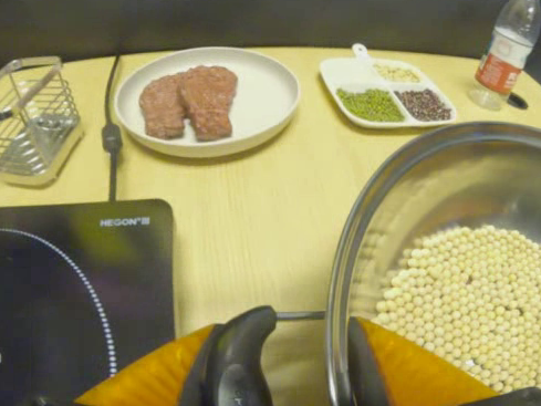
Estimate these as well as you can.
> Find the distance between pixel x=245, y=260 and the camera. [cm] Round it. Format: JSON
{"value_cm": 27}
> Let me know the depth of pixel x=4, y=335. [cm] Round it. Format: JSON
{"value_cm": 16}
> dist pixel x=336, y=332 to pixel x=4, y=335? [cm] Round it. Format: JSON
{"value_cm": 20}
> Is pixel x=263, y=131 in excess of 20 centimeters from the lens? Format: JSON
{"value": true}
